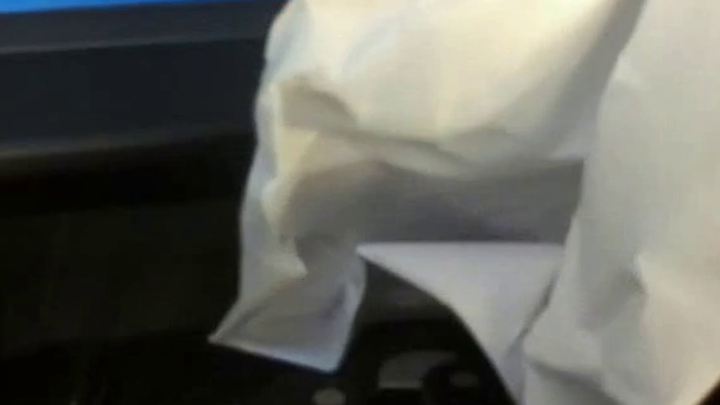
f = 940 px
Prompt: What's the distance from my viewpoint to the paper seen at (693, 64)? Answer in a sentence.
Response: Relative to the camera, the paper seen at (693, 64) sits at a depth of 11.4 cm.

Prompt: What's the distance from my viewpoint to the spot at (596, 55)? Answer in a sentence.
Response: Relative to the camera, the spot at (596, 55) sits at a depth of 11.9 cm.

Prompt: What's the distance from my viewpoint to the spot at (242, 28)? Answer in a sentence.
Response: Relative to the camera, the spot at (242, 28) sits at a depth of 14.1 cm.

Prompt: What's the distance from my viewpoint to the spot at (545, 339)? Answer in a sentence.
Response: Relative to the camera, the spot at (545, 339) sits at a depth of 12.1 cm.

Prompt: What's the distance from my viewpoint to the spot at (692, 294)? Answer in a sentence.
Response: Relative to the camera, the spot at (692, 294) sits at a depth of 11.3 cm.

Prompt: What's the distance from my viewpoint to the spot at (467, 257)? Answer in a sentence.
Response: Relative to the camera, the spot at (467, 257) sits at a depth of 12.9 cm.

